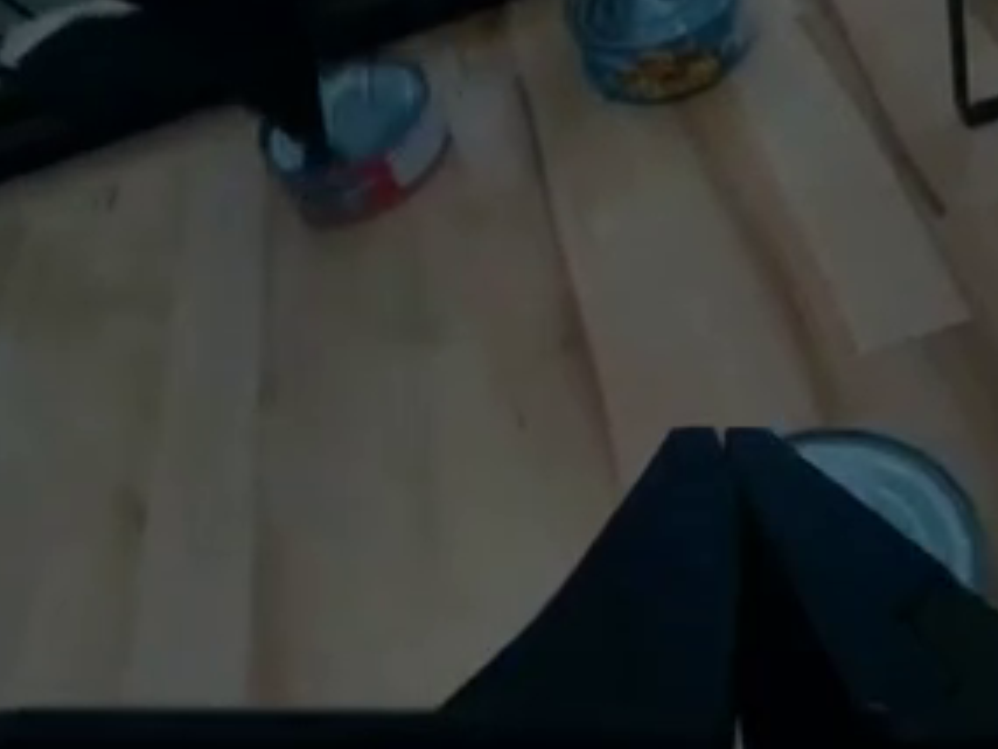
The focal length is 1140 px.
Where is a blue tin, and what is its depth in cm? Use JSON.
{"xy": [653, 12], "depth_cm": 52.9}
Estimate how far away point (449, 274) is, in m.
0.49
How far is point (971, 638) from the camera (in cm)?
6.5
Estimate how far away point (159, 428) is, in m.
0.47
